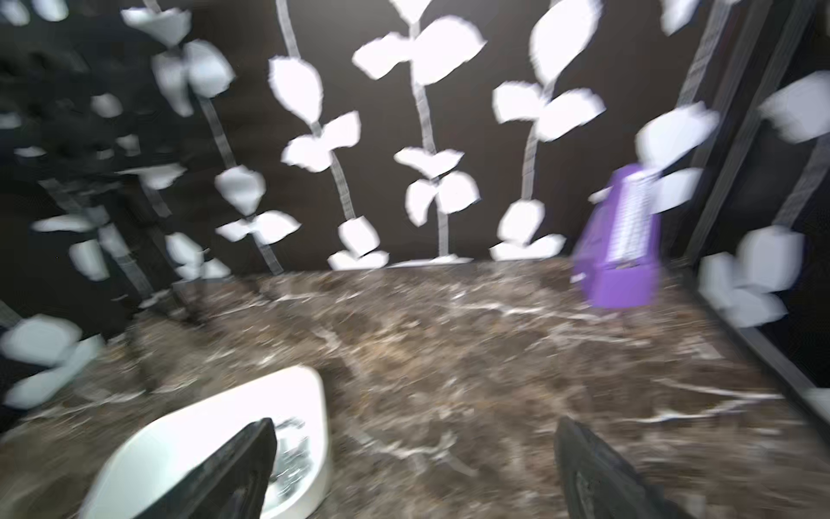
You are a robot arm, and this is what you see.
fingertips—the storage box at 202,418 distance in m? 0.405m.
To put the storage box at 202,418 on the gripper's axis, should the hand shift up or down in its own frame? Down.
